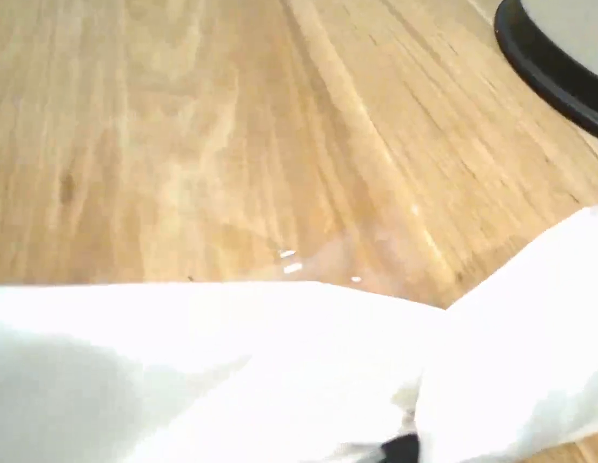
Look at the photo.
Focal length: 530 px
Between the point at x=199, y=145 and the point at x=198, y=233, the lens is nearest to the point at x=198, y=233.
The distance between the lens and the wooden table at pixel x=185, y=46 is nine inches.
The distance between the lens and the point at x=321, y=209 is six inches.
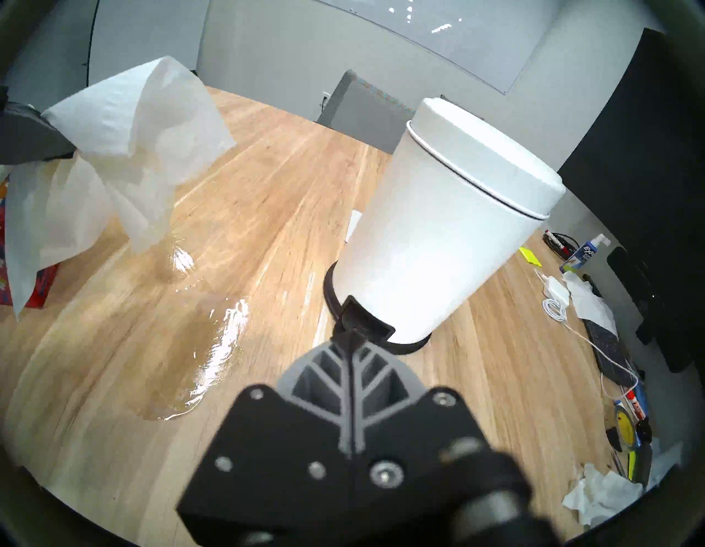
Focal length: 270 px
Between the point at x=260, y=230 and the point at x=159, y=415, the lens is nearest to the point at x=159, y=415.
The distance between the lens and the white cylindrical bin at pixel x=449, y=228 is nine inches.
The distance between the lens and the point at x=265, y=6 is seventy-five inches.
